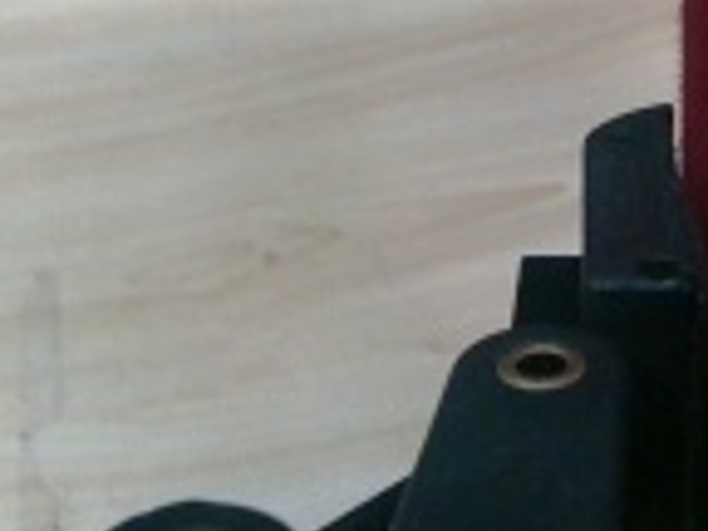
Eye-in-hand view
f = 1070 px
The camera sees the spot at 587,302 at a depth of 7.8 cm.
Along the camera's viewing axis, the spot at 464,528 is 6.1 cm out.
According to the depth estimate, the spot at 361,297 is 31.3 cm from the camera.
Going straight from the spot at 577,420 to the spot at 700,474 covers 1.8 cm.
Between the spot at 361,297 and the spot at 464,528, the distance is 25.2 cm.
